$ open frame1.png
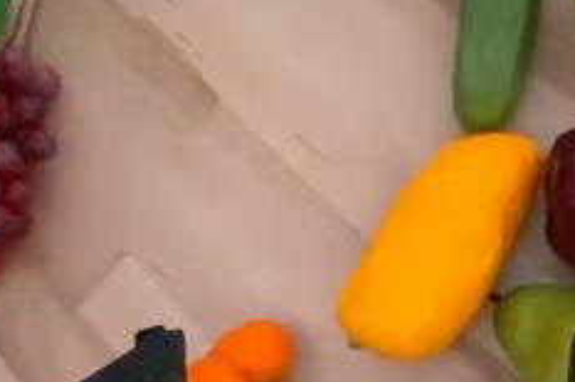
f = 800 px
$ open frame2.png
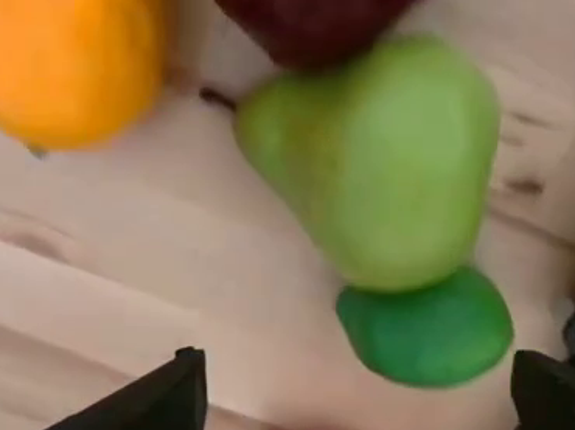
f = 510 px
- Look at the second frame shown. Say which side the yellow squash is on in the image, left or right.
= left
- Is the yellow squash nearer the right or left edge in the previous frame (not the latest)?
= right
